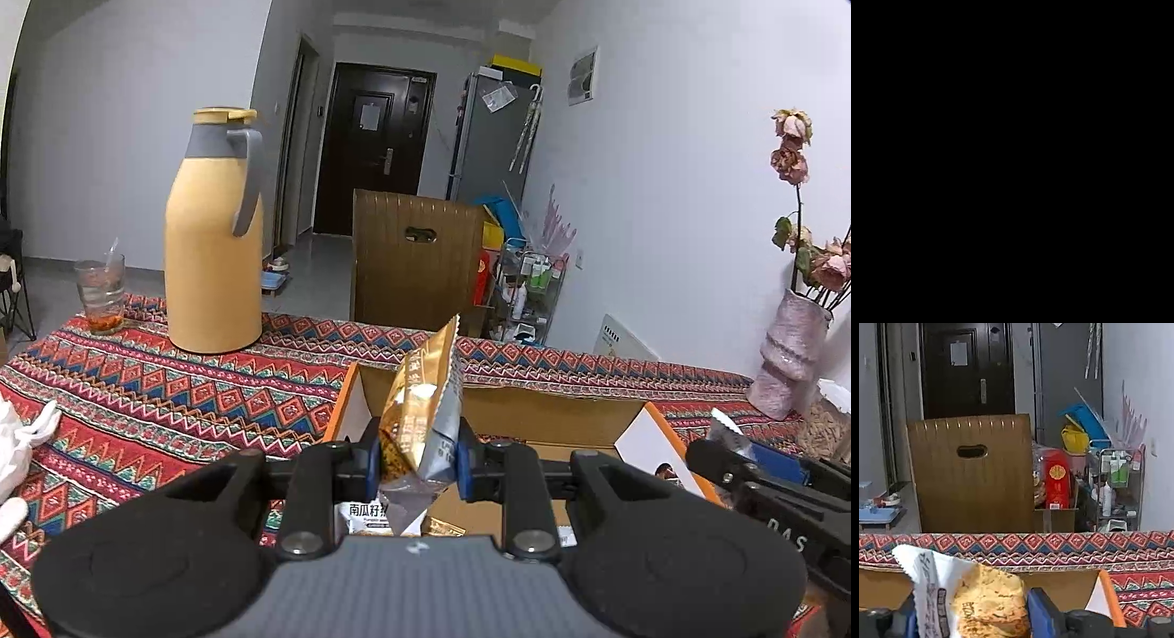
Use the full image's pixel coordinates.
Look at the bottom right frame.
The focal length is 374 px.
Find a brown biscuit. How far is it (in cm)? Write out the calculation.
Location: (978, 617)
Edges: (957, 621), (1027, 611)
Size in pixels = sqrt((1027 - 957)**2 + (621 - 611)**2) = 71 px
Physical size ~ 2.4 cm
Depth = focal length * physical size / size in pixels = 374 * 2.4 / 71 = 12.6 cm
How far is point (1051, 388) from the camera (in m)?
2.82
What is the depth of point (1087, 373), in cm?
276.1
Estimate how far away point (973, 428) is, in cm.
115.3
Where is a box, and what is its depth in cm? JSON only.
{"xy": [1108, 591], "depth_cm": 31.7}
